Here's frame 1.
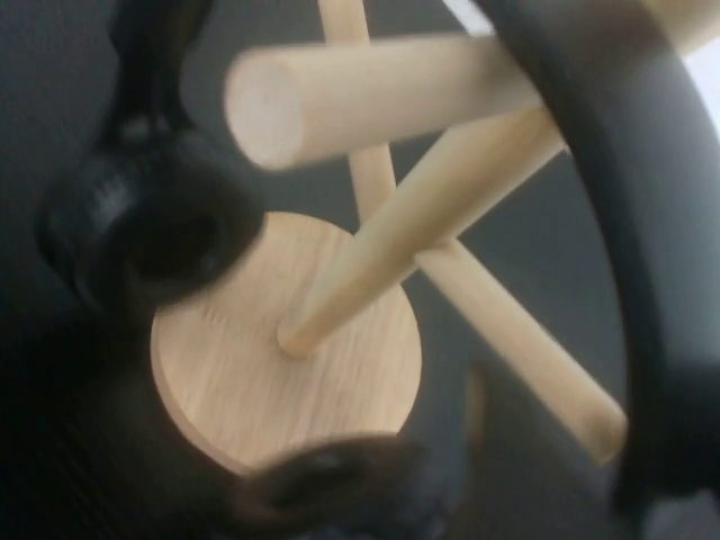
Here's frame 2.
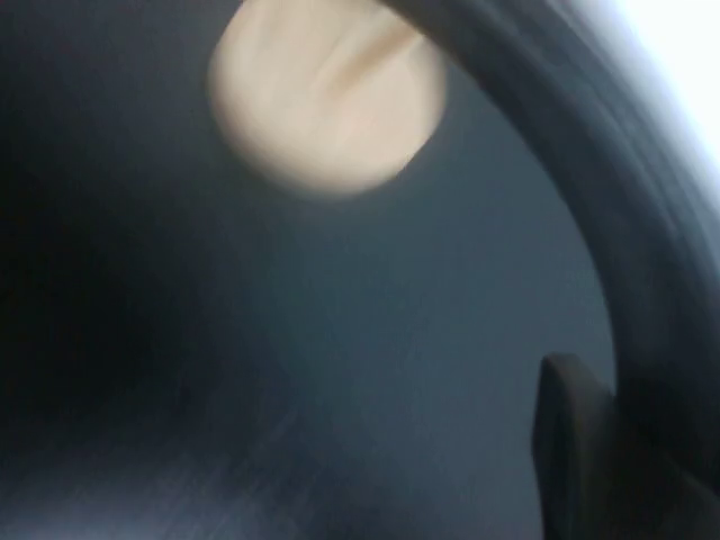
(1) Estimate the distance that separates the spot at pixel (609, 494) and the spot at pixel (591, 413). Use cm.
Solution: 2.0
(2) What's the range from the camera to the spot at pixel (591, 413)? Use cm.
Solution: 9.3
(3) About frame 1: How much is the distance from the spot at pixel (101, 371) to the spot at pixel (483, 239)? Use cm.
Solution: 20.0
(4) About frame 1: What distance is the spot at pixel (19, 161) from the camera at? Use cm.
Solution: 24.3
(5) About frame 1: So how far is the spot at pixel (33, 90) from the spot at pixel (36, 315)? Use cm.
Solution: 9.5
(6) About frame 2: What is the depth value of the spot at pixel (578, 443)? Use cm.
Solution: 8.5
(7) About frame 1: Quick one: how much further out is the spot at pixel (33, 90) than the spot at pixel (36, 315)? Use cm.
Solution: 4.1
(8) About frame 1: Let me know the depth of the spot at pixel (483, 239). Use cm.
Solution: 34.6
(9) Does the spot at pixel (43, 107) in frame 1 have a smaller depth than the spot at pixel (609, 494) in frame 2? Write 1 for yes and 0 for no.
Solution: 0
